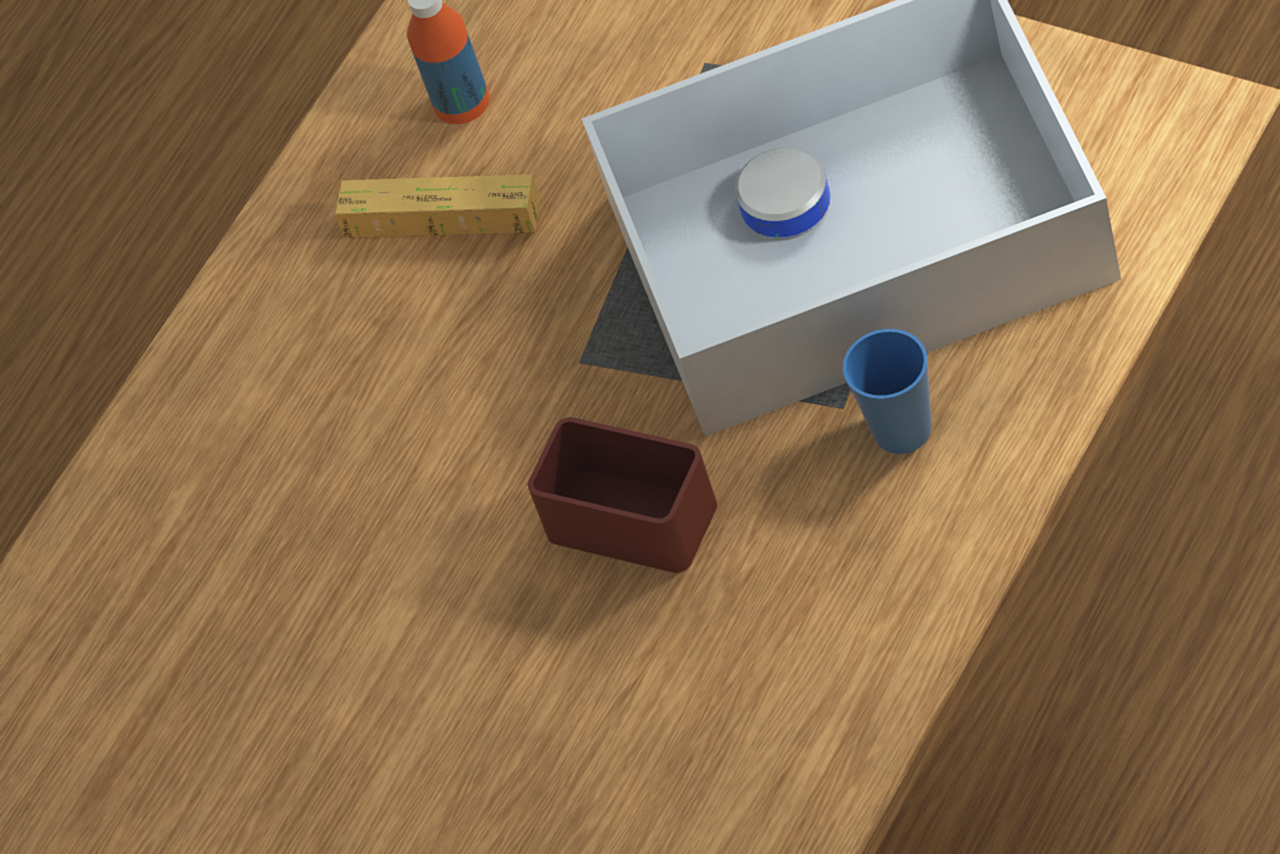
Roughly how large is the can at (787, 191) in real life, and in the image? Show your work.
Physical size ≈ 8.2 cm
Endpoints: (739, 205), (826, 180)
Size in the image = √((826 - 739)² + (205 - 180)²) = 91 px
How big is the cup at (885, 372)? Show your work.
Physical size ≈ 11.2 cm
Endpoints: (883, 329), (890, 452)
Size in the image = √((890 - 883)² + (452 - 329)²) = 123 px
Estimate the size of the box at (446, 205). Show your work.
Physical size ≈ 19.3 cm
Endpoints: (336, 209), (539, 203)
Size in the image = √((539 - 336)² + (209 - 203)²) = 203 px
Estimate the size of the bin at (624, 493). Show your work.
Physical size ≈ 16.4 cm
Endpoints: (532, 472), (713, 515)
Size in the image = √((713 - 532)² + (515 - 472)²) = 186 px
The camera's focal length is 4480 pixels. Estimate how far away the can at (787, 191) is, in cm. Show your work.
Depth = focal length × physical size / size in the image = 4480 × 8.2 / 91 = 403.7 cm
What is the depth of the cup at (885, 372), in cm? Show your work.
Depth = focal length × physical size / size in the image = 4480 × 11.2 / 123 = 407.9 cm
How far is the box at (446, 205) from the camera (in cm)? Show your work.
Depth = focal length × physical size / size in the image = 4480 × 19.3 / 203 = 425.9 cm
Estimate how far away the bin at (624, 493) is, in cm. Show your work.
Depth = focal length × physical size / size in the image = 4480 × 16.4 / 186 = 395.0 cm
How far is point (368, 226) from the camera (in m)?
4.217
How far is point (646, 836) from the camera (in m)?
3.792
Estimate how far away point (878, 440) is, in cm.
396.2
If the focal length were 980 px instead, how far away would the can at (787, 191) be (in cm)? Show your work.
Depth = focal length × physical size / size in the image = 980 × 8.2 / 91 = 88.3 cm
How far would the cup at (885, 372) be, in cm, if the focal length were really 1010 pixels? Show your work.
Depth = focal length × physical size / size in the image = 1010 × 11.2 / 123 = 92.0 cm
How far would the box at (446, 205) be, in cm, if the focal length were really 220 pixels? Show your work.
Depth = focal length × physical size / size in the image = 220 × 19.3 / 203 = 20.9 cm
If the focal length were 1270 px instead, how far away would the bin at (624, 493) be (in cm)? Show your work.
Depth = focal length × physical size / size in the image = 1270 × 16.4 / 186 = 112.0 cm
